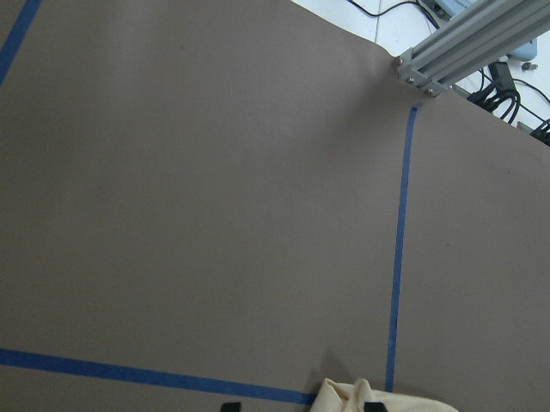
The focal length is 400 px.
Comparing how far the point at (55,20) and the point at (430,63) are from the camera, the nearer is the point at (55,20).
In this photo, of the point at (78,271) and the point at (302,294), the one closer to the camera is the point at (78,271).
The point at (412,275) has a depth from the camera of 43.6 cm.
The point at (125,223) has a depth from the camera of 31.5 cm.
